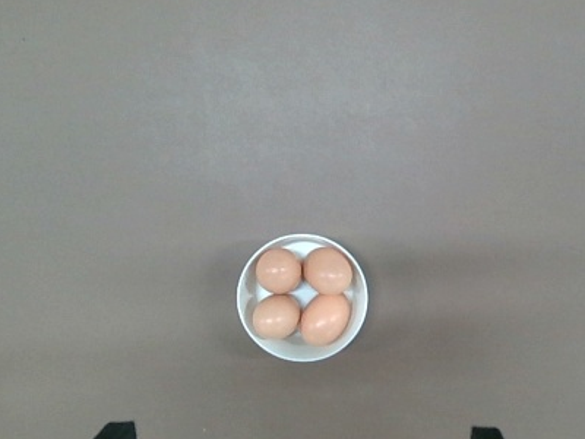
Looking through the camera, the spot at (319,353) is about 20.7 in away.
The Euclidean distance from the spot at (34,135) to the spot at (497,268) measures 18.5 in.
The distance between the camera and the spot at (497,268) comes out to 21.6 in.
The distance from the camera to the spot at (157,236) is 22.4 in.
The depth of the spot at (34,135) is 22.4 in.
The segment joining the spot at (424,327) and the spot at (468,397) has a length of 3.5 in.
The z-distance from the camera to the spot at (468,397) is 22.1 in.
distance from the spot at (319,353) to the spot at (157,236) is roughly 7.7 in
